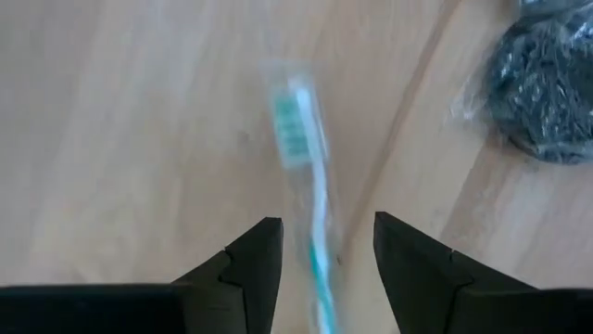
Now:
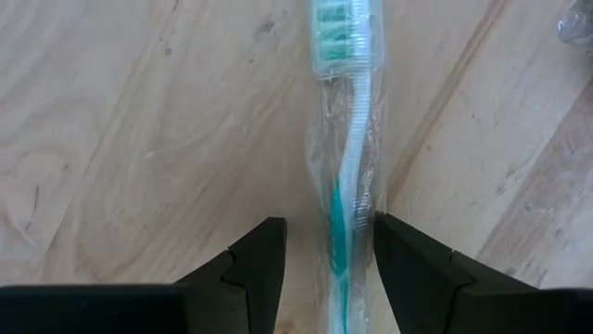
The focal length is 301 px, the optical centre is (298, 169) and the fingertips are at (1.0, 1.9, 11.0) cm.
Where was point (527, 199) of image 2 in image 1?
[453, 231]
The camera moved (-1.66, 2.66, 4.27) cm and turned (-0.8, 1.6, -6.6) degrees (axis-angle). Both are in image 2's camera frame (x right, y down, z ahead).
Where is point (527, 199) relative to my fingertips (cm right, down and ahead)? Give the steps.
Same point in image 1: (453, 231)
Lens distortion: small
Without the rotation = (453, 231) rotated by (0.8, -1.6, 6.6) degrees = (434, 242)
Disparity in x = 434 - 527 = -93 px
Pixels from centre = 434 - 298 = 136 px
Depth = (focal length * move right - pixels from centre * move ahead) / disparity = (301 * (-1.66) - 136 * 4.27) / (-93) = (-499.66 - 580.72) / (-93) = -1080.38 / (-93) = 11.6 cm
Right of the camera = (x - centre x) * depth / focal length = (527 - 298) * 11.6 / 301 = 8.8 cm
Down from the camera = (y - centre y) * depth / focal length = (199 - 169) * 11.6 / 301 = 1.2 cm
Offset = (right, down, depth) - fingertips = (8.8, 1.2, 11.6) - (1.0, 1.9, 11.0) = (7.8, -0.7, 0.6) cm
Is that point where the fingertips would close? no
